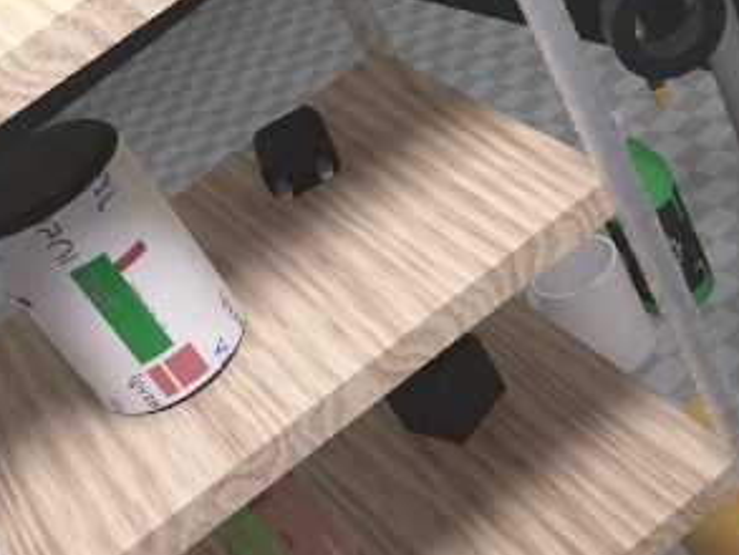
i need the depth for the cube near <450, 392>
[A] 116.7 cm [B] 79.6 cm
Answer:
B
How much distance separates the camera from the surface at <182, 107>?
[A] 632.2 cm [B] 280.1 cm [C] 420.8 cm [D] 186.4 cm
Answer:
D
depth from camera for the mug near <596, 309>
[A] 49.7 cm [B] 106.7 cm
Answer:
B
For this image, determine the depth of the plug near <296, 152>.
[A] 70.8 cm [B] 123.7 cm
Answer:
A
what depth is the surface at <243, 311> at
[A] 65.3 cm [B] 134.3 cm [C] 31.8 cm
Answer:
A
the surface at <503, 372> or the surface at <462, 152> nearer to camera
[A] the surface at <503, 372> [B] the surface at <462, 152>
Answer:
B
